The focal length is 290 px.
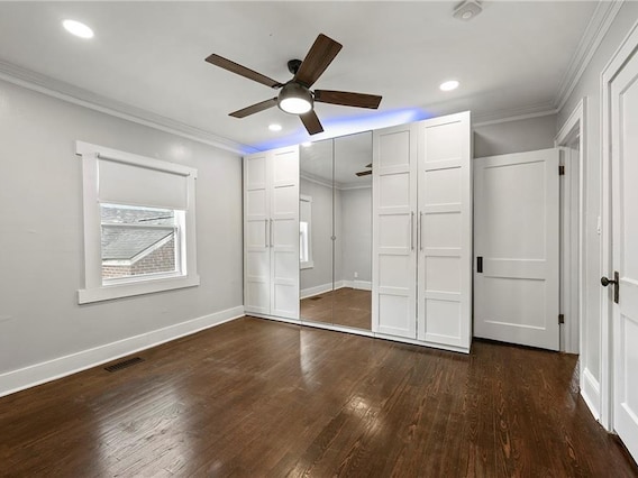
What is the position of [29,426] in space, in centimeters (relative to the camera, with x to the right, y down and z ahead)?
(-200, 131, 209)

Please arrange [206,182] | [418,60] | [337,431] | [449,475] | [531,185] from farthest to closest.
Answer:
[206,182] → [531,185] → [418,60] → [337,431] → [449,475]

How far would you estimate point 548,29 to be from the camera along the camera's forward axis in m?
1.97

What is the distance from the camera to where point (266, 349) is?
332 cm

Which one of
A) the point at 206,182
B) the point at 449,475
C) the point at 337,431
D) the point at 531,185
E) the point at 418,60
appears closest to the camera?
the point at 449,475

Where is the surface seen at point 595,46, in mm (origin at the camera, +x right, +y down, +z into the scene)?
(2014, -1399, 1972)

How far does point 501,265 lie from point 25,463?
4.26m

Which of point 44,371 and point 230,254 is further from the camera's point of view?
point 230,254

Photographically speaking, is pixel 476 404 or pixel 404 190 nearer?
pixel 476 404

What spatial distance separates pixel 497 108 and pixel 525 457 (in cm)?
335

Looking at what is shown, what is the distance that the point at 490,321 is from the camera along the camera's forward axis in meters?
3.34

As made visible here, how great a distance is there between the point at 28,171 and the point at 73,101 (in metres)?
0.82

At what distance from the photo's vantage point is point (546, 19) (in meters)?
1.87

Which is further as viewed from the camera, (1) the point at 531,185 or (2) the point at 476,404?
(1) the point at 531,185

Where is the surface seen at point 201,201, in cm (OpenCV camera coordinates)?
(-167, -54, 417)

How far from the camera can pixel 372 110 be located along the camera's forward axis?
11.1 feet

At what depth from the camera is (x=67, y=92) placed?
289 cm

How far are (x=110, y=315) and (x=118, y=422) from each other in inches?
57.6

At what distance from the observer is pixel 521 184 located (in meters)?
3.14

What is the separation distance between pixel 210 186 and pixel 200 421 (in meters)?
3.13

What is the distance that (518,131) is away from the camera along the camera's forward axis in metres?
3.29

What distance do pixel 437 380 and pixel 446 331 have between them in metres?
0.76

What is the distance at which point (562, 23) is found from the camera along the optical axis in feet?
6.23
